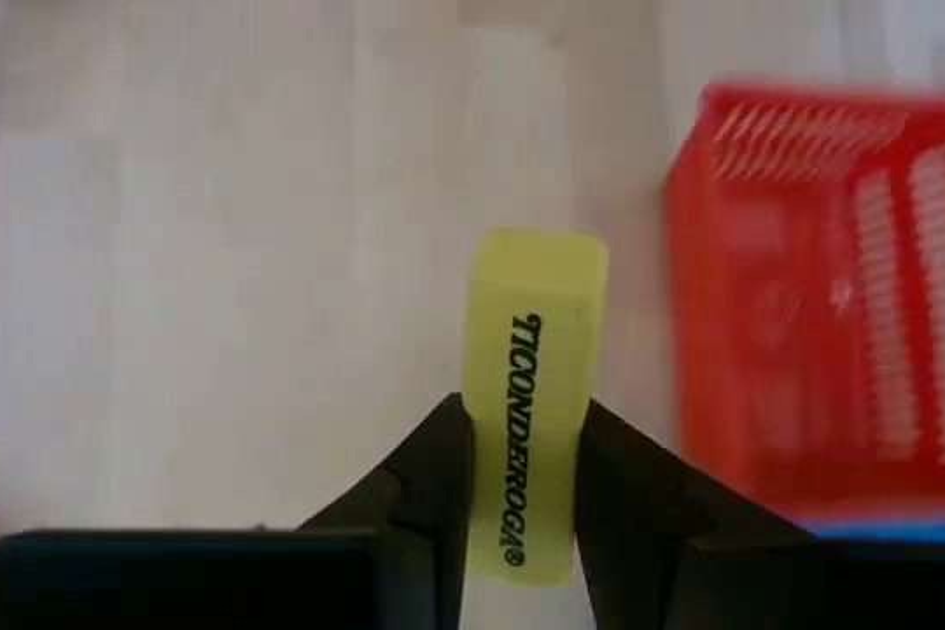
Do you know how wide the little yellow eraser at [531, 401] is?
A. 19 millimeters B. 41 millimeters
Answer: A
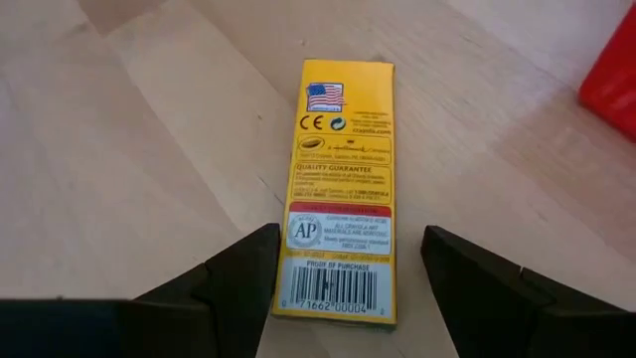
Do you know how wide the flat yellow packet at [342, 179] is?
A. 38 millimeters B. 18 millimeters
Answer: A
